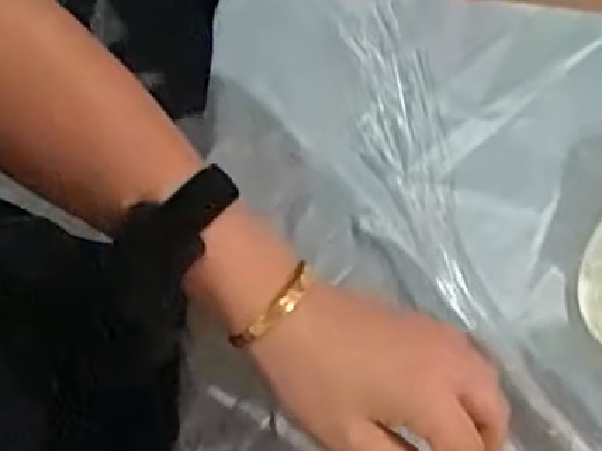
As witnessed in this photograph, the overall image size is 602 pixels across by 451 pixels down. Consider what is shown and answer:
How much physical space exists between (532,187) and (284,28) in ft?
0.574

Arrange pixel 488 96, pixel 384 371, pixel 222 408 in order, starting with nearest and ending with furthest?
pixel 384 371
pixel 222 408
pixel 488 96

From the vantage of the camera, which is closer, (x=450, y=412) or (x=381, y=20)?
(x=450, y=412)

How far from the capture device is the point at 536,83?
1.861 ft

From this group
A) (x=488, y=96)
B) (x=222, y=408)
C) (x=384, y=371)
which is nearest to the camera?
(x=384, y=371)

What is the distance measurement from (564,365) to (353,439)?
0.168 meters

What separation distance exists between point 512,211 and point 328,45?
0.147 m

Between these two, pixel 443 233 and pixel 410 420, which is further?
pixel 443 233

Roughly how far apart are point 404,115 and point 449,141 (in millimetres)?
30

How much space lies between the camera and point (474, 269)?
53.2cm

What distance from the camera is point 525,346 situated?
0.523 m

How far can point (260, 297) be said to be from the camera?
16.43 inches

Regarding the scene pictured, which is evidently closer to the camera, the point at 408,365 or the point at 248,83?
the point at 408,365

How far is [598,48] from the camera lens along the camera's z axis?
579mm

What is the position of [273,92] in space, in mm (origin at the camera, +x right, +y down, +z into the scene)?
(-17, -79, 557)

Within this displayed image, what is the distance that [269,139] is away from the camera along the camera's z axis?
0.545 meters

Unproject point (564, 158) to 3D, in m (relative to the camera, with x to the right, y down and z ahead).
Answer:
(0.153, -0.038, 0.553)

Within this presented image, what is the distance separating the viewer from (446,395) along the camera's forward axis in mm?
413

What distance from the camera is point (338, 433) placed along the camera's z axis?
41.0cm

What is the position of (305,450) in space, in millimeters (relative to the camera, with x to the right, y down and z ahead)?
(3, 124, 497)

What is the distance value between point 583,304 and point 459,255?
7.3 centimetres

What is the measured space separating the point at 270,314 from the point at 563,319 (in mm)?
197

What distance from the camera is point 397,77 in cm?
56.1
